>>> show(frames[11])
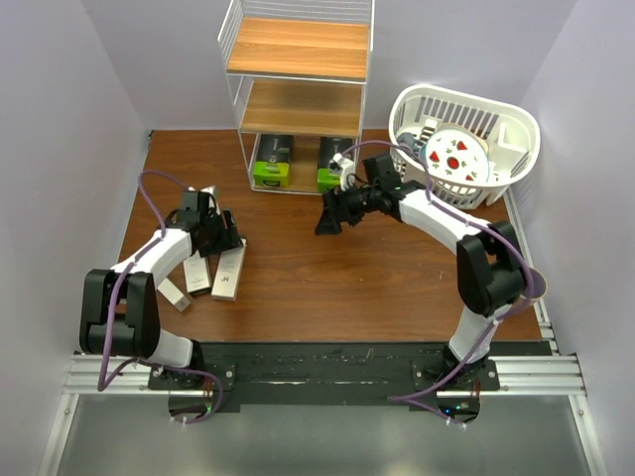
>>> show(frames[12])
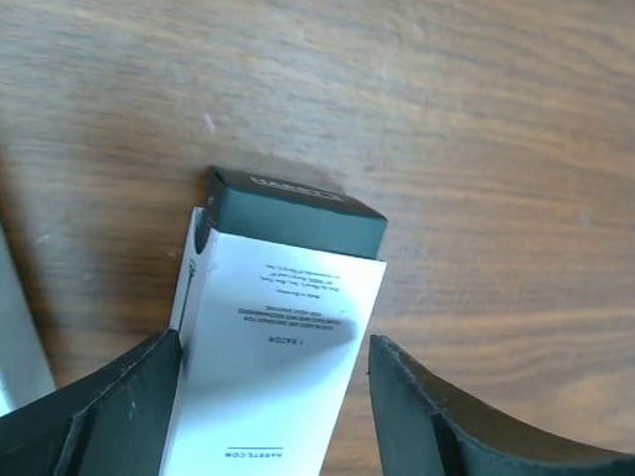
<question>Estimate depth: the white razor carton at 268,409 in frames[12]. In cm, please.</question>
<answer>15.2</answer>
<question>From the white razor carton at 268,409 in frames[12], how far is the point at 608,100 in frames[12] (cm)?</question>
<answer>18.7</answer>
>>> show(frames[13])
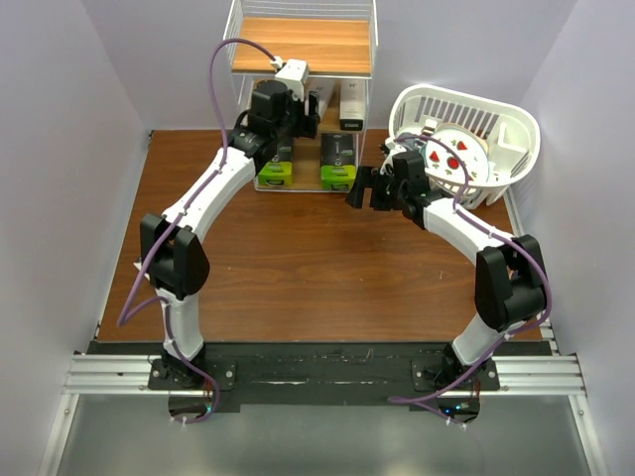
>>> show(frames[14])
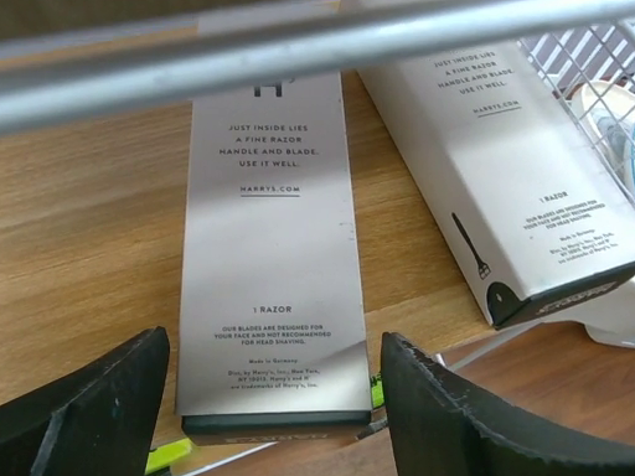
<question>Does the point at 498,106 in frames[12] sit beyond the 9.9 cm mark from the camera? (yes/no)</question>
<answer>yes</answer>
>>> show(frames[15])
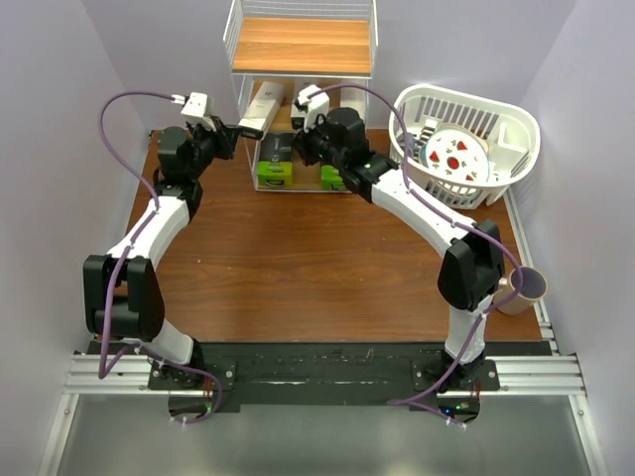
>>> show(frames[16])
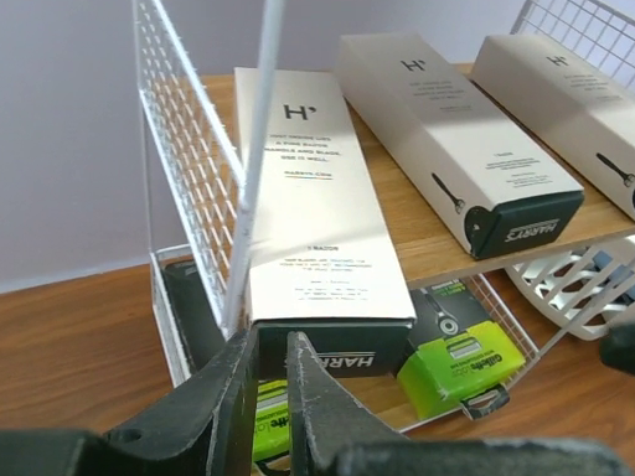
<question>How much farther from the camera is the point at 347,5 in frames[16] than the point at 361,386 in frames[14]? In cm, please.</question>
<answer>30.2</answer>
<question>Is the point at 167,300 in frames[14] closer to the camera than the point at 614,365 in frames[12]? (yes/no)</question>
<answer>yes</answer>
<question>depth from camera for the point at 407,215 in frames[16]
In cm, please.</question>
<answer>25.3</answer>
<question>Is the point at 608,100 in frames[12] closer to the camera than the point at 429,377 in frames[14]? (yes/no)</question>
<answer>no</answer>
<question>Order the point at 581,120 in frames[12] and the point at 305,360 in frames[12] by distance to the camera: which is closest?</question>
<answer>point at 305,360 in frames[12]</answer>
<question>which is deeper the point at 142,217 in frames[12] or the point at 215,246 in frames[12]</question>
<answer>point at 142,217 in frames[12]</answer>
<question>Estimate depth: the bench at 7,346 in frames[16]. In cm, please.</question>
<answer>41.0</answer>
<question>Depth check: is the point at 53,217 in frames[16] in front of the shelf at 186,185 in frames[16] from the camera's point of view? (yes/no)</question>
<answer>no</answer>
